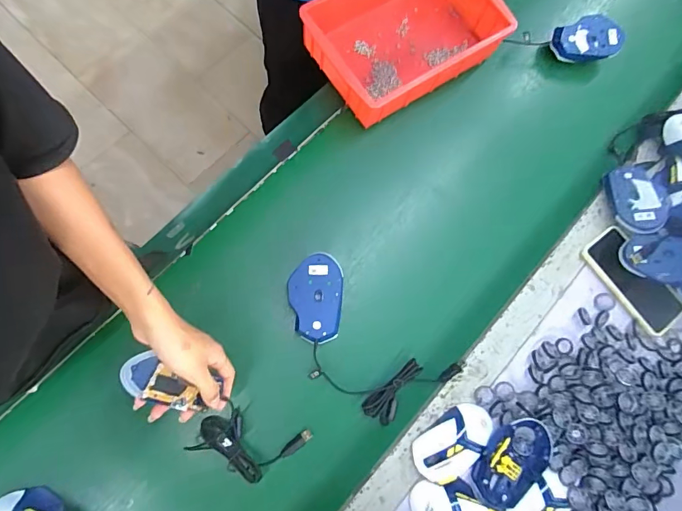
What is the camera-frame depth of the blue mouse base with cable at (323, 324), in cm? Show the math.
Edges: (302, 260), (445, 382)
Real size across the view ≈ 26.2 cm
Apparent size = √((445 - 302)² + (382 - 260)²) = 188 px
Focal length ≈ 410 px
Distance = focal length × real size / apparent size = 410 × 26.2 / 188 = 57.1 cm
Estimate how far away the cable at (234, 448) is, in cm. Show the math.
Edges: (184, 449), (311, 432)
Real size across the view ≈ 16.9 cm
Apparent size = √((311 - 184)² + (449 - 432)²) = 128 px
Distance = focal length × real size / apparent size = 410 × 16.9 / 128 = 54.1 cm
